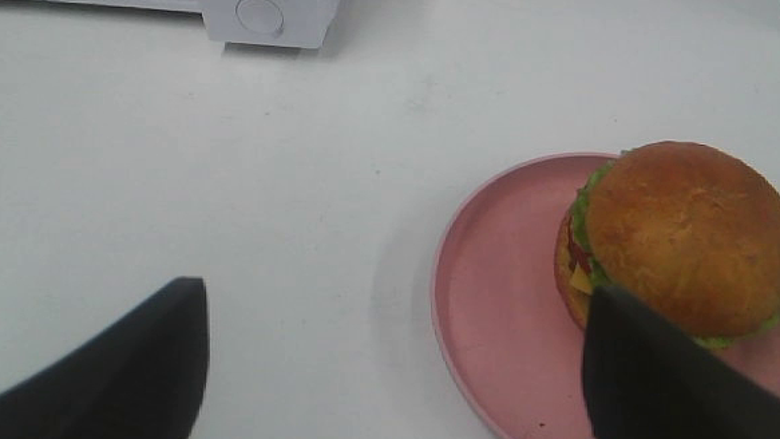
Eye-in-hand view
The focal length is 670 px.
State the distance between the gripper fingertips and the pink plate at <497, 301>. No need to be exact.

287 mm

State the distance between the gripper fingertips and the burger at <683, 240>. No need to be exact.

214 mm

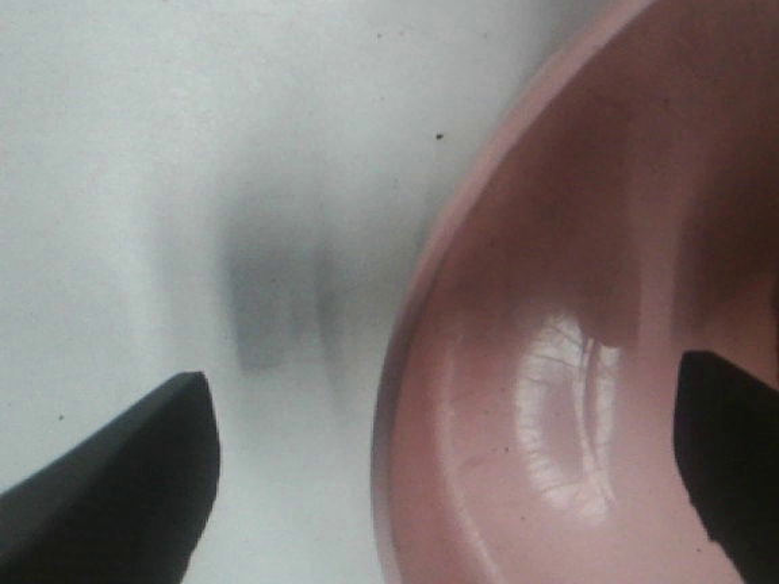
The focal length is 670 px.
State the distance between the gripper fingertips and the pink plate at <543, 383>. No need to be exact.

28 mm

